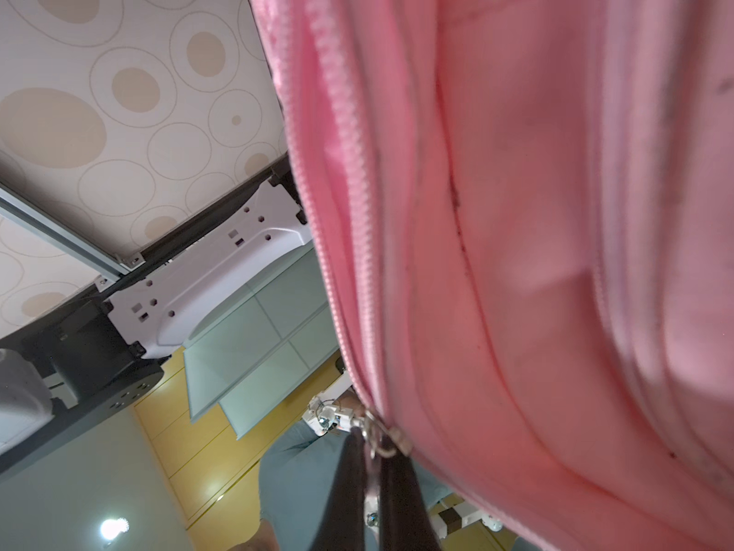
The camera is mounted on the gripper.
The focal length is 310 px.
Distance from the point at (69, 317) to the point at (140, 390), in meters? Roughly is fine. about 0.09m
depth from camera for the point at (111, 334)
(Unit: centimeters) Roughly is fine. about 29cm
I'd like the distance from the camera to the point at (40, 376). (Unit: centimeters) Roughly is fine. about 27cm
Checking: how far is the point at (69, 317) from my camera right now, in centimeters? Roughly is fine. about 28cm
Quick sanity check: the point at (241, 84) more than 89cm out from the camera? no
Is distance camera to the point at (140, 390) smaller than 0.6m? yes
